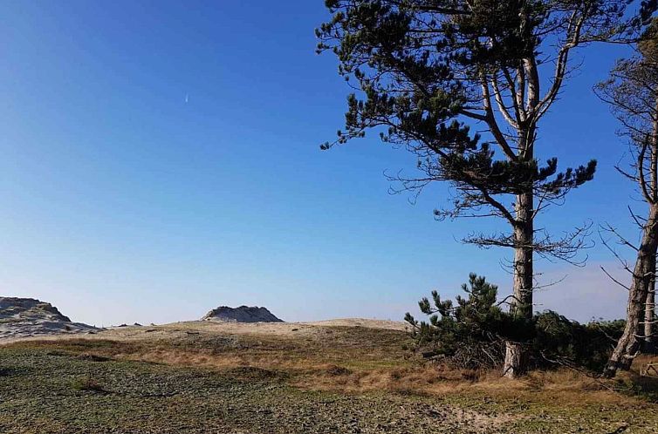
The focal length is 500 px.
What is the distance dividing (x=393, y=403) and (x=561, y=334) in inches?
256

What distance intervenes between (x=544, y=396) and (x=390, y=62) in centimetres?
901

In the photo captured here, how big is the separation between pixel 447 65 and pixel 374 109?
2.37 metres

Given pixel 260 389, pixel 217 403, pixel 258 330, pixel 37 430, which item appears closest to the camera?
pixel 37 430

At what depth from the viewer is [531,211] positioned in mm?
14219

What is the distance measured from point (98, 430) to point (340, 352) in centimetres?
1673

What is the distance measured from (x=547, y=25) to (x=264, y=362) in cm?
1499

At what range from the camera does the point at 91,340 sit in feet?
83.7

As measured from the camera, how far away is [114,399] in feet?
34.9

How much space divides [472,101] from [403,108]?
2.92m

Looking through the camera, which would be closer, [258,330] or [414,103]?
[414,103]

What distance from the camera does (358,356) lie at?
74.5ft

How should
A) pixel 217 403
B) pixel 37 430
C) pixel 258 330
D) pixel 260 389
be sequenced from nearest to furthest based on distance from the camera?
1. pixel 37 430
2. pixel 217 403
3. pixel 260 389
4. pixel 258 330

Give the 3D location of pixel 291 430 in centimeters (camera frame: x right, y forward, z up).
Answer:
(-63, 832, -353)

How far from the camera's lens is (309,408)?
10164mm

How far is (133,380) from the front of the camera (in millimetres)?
13375

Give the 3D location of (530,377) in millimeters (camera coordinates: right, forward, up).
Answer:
(5256, 13148, -4207)

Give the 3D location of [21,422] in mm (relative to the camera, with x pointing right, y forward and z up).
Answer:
(-5139, 8406, -3433)

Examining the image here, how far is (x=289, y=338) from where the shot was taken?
29.0 meters

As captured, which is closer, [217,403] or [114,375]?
[217,403]

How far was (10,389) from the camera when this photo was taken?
11586 millimetres

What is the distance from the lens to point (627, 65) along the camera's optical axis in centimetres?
1477
